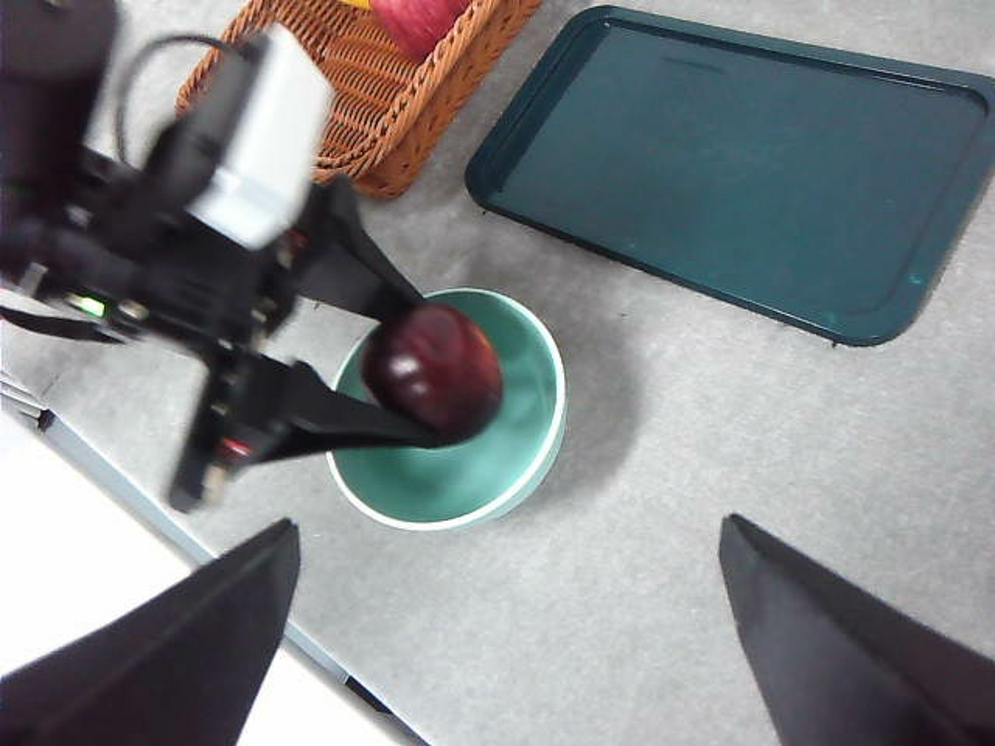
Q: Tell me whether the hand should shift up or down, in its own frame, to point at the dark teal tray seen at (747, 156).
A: up
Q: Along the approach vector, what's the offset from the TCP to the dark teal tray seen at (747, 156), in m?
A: 0.298
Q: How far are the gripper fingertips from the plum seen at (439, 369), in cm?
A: 17.0
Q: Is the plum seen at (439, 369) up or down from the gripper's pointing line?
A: down
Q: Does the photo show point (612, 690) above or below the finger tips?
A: below
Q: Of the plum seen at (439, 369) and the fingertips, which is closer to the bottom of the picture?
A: the fingertips
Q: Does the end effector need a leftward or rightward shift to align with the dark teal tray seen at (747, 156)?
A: right
